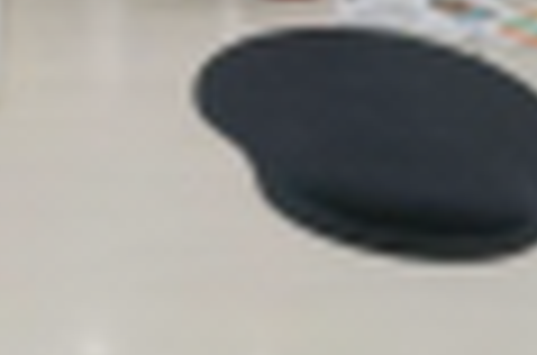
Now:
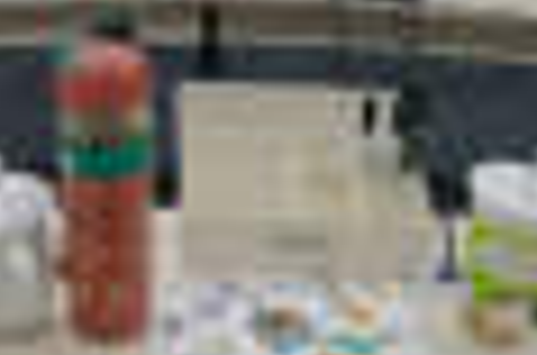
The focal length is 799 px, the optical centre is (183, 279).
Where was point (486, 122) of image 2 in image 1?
out of view
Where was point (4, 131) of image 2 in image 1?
out of view
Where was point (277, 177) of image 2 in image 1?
out of view
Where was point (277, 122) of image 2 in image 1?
out of view
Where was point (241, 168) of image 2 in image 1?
out of view
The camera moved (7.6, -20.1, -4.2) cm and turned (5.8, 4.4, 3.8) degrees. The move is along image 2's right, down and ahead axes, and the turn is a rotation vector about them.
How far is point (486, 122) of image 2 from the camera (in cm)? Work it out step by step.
Same point in image 1: out of view, so can't triangulate
Estimated depth ~ 216.1 cm
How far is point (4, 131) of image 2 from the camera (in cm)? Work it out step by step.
Same point in image 1: out of view, so can't triangulate
Estimated depth ~ 203.3 cm
